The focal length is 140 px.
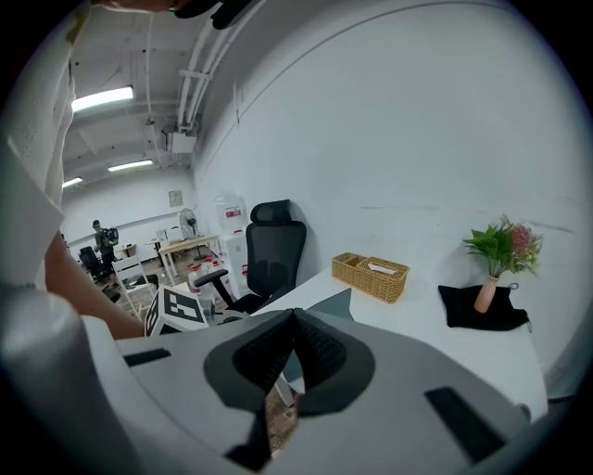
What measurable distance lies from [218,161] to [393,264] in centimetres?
241.4

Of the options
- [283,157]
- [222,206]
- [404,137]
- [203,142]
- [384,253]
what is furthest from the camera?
[203,142]

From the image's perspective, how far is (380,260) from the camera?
524 mm

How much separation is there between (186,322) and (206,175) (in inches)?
125.97

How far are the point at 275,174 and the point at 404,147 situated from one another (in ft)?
2.649

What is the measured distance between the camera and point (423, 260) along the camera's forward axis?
444 mm

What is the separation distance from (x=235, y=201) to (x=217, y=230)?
1453 mm

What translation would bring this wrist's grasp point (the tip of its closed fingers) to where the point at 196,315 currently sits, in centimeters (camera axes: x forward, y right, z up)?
(3.6, -11.7, -4.1)

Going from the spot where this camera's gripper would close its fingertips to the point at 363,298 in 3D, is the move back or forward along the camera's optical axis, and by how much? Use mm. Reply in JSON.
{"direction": "forward", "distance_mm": 351}

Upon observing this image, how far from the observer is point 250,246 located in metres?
1.061

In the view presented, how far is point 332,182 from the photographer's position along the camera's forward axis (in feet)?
2.197

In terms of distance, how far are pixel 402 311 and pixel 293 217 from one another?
780 mm

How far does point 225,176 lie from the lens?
1.676 metres

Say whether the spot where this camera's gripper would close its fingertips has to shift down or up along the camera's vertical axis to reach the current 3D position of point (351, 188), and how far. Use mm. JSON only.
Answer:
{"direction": "up", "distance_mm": 299}

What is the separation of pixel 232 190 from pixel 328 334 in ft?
5.478

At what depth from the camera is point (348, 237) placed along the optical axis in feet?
2.230

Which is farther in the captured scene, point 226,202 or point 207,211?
point 207,211

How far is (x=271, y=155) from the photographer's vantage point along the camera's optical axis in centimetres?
93.6

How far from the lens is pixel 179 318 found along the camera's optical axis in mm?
117

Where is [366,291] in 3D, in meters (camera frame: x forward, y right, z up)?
(0.477, 0.266, -0.189)

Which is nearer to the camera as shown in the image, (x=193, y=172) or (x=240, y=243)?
(x=240, y=243)

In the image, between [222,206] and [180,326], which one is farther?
[222,206]

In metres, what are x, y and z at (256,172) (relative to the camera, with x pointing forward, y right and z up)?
(1.131, -0.345, 0.608)

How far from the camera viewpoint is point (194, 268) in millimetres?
1526

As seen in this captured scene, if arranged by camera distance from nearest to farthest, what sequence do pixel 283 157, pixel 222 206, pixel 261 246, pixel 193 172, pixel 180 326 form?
pixel 180 326 < pixel 283 157 < pixel 261 246 < pixel 222 206 < pixel 193 172

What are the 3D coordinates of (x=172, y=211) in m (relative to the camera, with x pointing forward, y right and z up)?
(3.414, -3.737, 0.898)

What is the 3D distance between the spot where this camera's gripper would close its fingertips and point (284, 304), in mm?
411
